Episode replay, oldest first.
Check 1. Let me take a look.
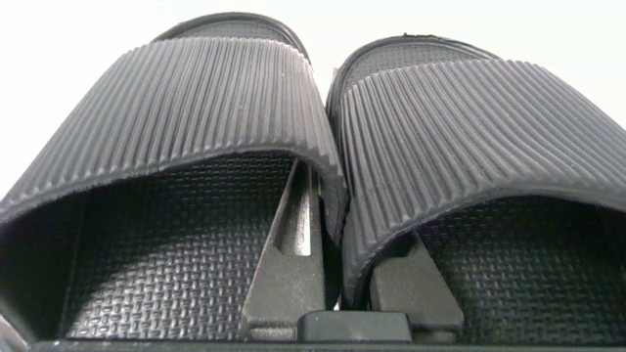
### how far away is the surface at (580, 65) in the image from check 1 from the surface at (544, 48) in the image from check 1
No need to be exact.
4cm

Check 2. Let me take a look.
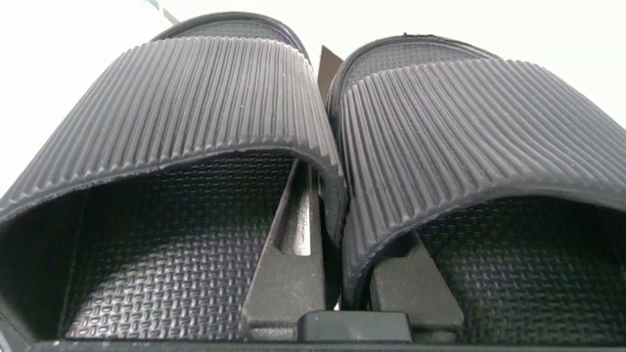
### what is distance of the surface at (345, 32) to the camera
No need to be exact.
34cm

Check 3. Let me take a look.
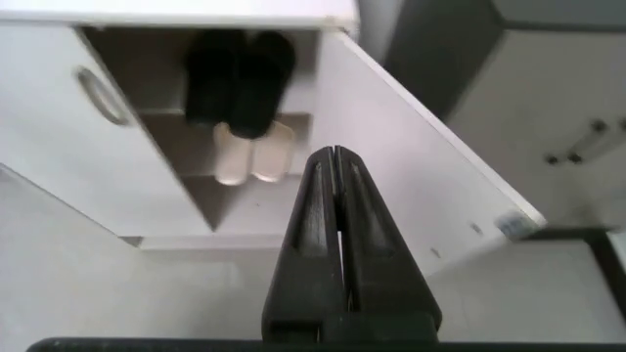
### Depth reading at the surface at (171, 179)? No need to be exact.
64cm

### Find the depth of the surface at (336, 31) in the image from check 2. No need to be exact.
34cm

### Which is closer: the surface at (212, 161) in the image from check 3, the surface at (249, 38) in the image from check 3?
the surface at (249, 38) in the image from check 3

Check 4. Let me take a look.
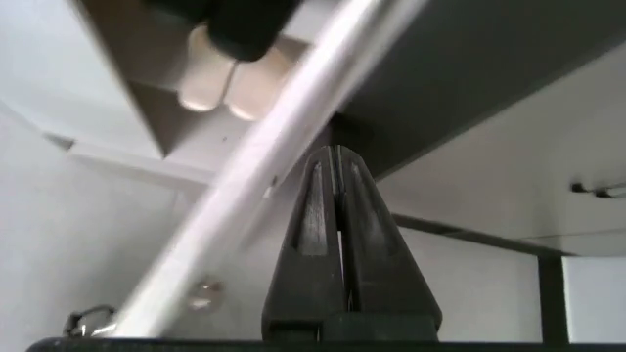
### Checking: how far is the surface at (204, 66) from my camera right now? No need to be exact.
57cm

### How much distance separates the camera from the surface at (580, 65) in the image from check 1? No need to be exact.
33cm

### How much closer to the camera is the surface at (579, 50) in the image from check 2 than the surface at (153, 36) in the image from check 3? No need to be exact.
23cm

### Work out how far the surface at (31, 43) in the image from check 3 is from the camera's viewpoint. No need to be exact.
36cm

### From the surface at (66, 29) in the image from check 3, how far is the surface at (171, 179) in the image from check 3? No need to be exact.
34cm

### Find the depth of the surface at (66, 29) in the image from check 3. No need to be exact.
34cm

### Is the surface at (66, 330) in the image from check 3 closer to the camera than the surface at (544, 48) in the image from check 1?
no

